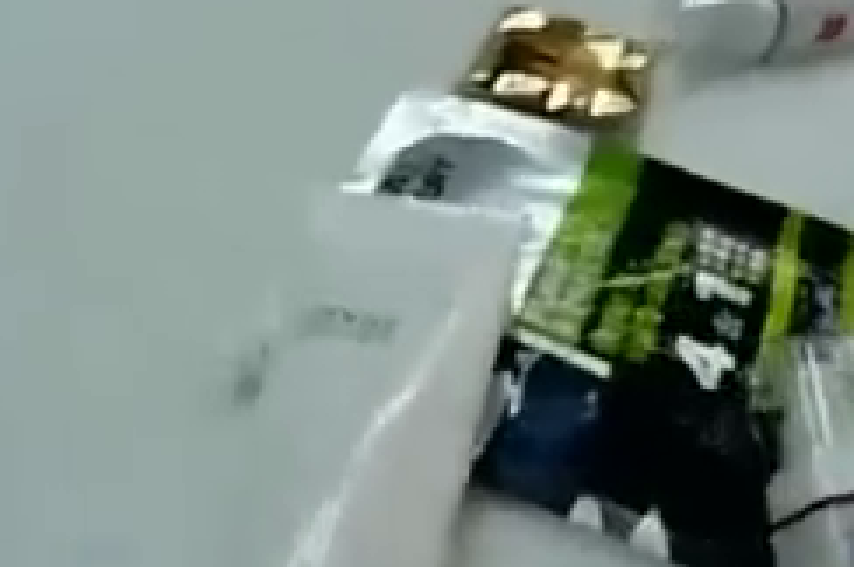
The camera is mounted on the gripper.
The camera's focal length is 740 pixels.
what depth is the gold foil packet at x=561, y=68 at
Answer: The gold foil packet at x=561, y=68 sits about 25 centimeters away.
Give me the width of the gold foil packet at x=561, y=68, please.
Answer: Maybe 6 centimeters.
